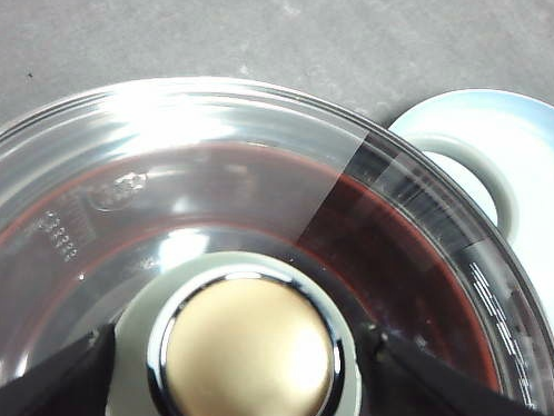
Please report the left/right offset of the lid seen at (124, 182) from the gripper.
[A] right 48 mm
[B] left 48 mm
[B]
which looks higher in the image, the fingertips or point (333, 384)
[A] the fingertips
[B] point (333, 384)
[A]
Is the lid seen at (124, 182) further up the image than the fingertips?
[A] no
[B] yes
[B]
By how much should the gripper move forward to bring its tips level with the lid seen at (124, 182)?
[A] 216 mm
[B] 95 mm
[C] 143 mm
[B]
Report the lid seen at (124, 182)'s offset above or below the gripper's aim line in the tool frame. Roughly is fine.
Up 18 mm
